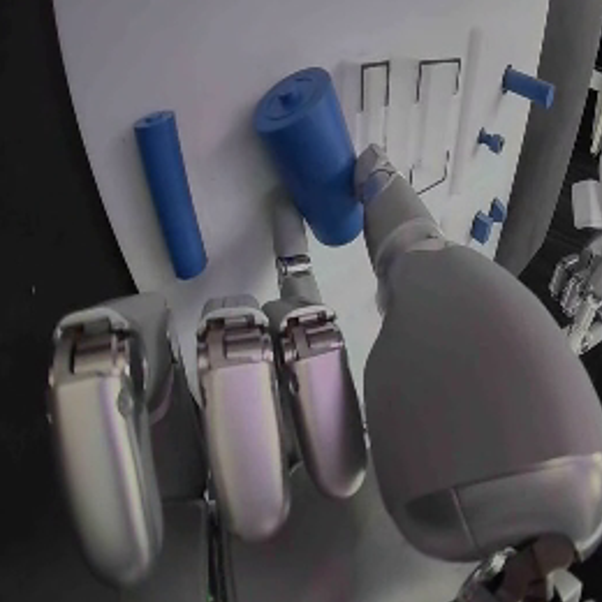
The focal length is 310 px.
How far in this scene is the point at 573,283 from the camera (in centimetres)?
28.2

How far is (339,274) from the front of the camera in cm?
19.3

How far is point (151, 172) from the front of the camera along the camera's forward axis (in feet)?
0.33

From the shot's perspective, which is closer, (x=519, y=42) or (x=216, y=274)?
(x=216, y=274)

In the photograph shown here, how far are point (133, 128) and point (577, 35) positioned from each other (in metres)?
0.55

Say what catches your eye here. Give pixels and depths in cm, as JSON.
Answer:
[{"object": "thick blue plastic cylinder", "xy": [311, 158], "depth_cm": 11.4}, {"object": "thinner blue rod", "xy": [170, 195], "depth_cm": 10.7}]

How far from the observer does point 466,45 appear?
0.16 meters

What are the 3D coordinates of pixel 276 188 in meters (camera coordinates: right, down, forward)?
(-0.012, -0.041, 0.142)

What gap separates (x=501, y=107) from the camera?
8.28 inches

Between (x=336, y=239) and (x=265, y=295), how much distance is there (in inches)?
1.85

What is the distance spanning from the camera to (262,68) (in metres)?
0.11

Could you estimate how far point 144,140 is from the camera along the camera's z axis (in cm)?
9.5

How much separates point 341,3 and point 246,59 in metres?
0.05

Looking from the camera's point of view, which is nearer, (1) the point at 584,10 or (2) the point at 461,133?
(2) the point at 461,133

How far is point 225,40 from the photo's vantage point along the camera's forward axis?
0.10m

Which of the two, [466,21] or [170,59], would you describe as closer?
[170,59]

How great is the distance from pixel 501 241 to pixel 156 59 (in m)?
0.44

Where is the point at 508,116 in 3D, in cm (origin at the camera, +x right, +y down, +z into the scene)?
(18.7, -13.8, 22.4)
